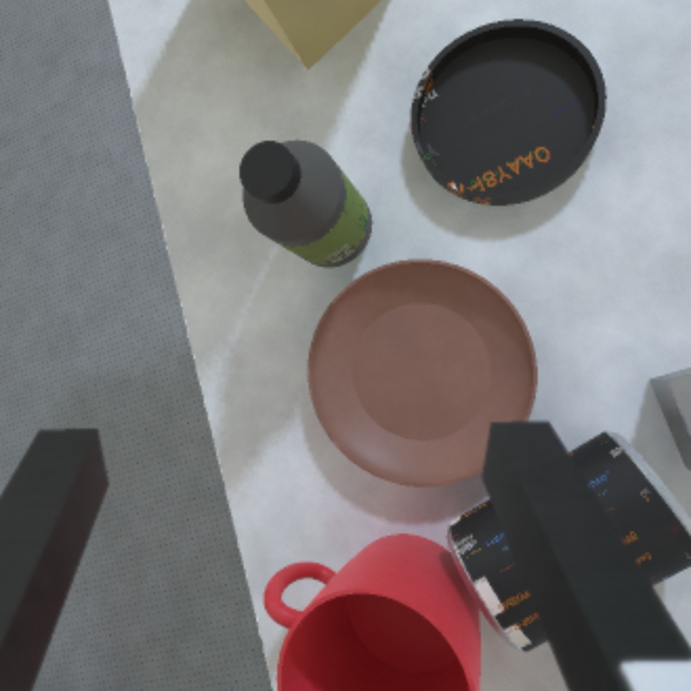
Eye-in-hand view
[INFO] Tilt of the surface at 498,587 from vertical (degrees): 82
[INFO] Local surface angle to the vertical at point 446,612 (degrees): 0
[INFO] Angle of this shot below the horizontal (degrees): 76
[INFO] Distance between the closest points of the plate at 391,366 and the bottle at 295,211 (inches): 0.7
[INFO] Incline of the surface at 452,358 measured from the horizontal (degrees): 0
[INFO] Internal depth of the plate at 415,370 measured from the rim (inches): 0.7
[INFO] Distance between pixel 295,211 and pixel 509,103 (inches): 6.9
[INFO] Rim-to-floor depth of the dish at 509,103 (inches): 0.5
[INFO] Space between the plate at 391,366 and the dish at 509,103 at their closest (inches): 1.8
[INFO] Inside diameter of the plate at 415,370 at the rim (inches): 5.5
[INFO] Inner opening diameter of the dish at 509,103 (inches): 4.3
